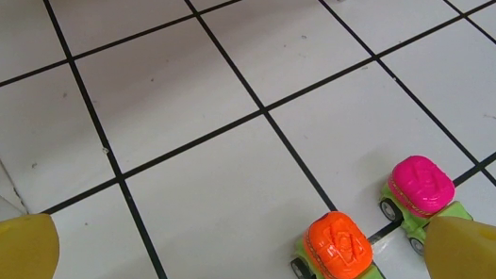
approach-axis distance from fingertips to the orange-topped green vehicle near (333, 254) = 5.1 cm
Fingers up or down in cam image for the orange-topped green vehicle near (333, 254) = down
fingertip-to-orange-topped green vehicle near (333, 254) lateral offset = right 4.2 cm
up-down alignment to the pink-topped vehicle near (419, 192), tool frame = down 5.5 cm
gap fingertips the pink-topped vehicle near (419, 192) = 13.3 cm
